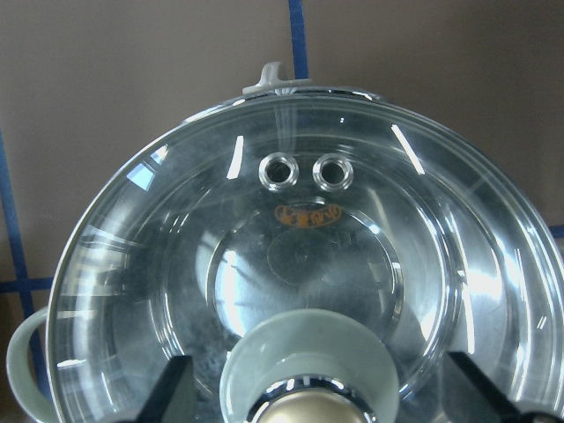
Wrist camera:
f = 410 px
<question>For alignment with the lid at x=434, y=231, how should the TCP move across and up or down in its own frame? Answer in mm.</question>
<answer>right: 81 millimetres and up: 38 millimetres</answer>
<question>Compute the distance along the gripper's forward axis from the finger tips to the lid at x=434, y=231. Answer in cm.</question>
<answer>about 9.6 centimetres</answer>
